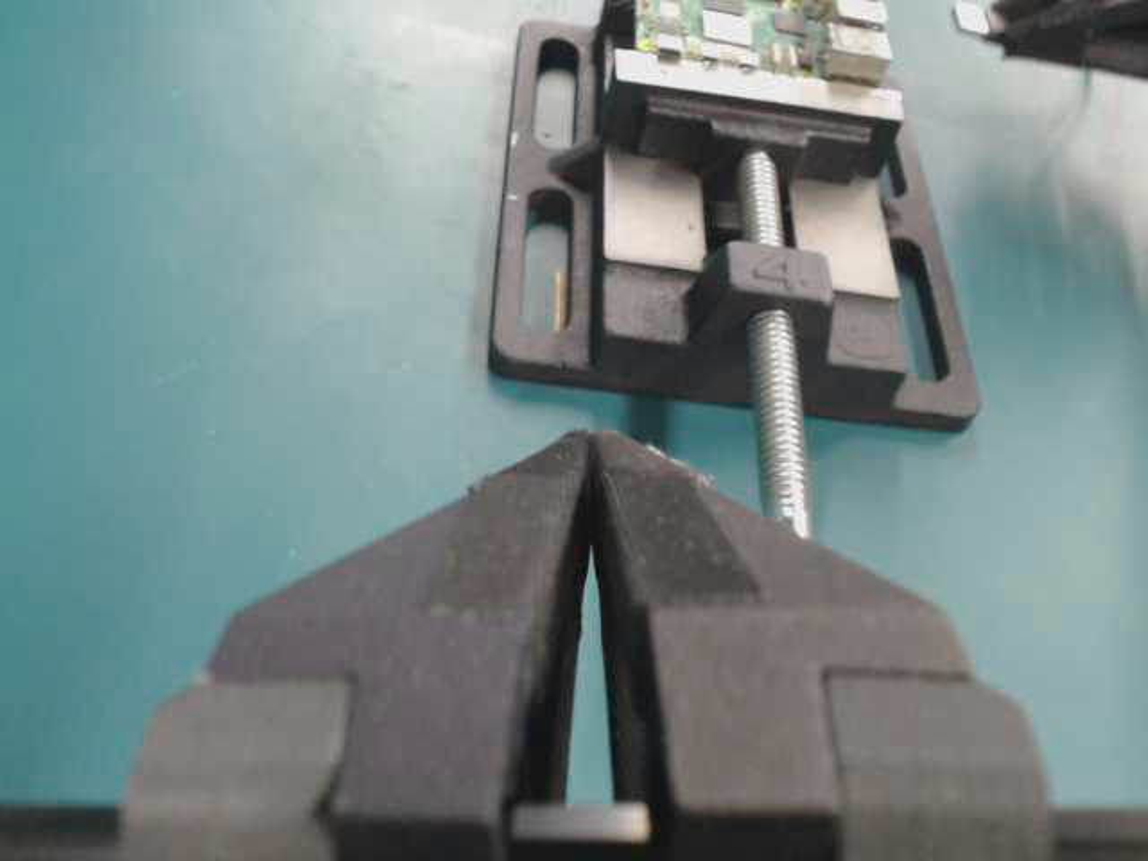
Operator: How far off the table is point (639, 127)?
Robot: Its height is 3.9 cm.
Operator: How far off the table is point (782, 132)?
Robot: Its height is 5.0 cm.
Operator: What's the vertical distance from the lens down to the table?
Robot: The camera is at 27.8 cm.
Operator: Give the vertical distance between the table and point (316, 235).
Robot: It's 0.0 cm up.
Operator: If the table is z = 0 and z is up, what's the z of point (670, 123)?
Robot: Its height is 4.6 cm.
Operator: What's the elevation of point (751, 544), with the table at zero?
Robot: Its height is 21.1 cm.
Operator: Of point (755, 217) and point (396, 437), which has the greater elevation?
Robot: Point (755, 217) is higher.
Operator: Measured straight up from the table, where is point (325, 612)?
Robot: It's 21.2 cm up.
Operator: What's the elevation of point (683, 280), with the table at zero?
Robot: It's 2.7 cm up.
